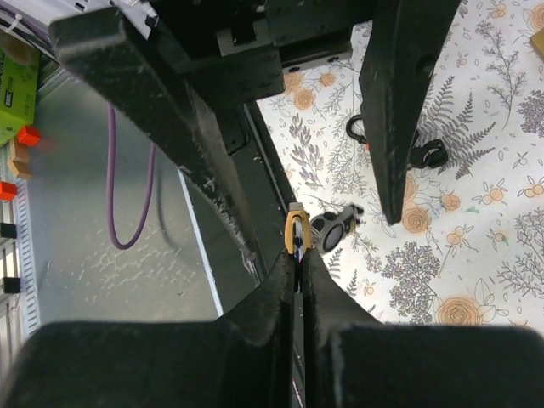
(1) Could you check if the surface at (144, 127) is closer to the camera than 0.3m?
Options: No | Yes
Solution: Yes
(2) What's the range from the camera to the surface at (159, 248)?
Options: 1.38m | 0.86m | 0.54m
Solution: 0.54m
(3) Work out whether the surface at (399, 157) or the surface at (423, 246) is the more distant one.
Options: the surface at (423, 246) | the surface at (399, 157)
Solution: the surface at (423, 246)
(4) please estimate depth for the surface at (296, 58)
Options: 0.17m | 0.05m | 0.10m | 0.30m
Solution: 0.17m
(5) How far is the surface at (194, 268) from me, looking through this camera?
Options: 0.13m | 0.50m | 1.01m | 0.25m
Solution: 0.50m
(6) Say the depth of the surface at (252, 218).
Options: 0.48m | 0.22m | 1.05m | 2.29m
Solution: 0.48m
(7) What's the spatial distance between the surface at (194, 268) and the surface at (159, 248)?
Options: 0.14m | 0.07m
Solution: 0.07m
